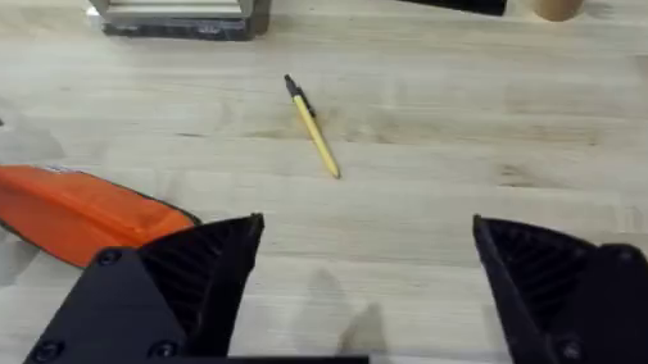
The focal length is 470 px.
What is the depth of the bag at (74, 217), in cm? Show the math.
True span ≈ 8.7 cm
Edges: (59, 259), (90, 175)
Span in pixels = √((90 - 59)² + (259 - 175)²) = 90 px
Depth = focal length · true span / span in pixels = 470 · 8.7 / 90 = 45.4 cm
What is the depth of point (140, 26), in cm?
58.5
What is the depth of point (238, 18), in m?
0.564
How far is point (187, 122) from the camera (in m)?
0.553
